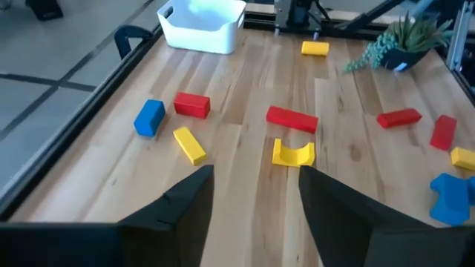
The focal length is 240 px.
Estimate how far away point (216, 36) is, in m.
0.56
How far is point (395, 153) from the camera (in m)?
0.40
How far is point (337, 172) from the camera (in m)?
0.38
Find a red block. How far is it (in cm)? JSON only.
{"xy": [191, 104], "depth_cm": 43.4}
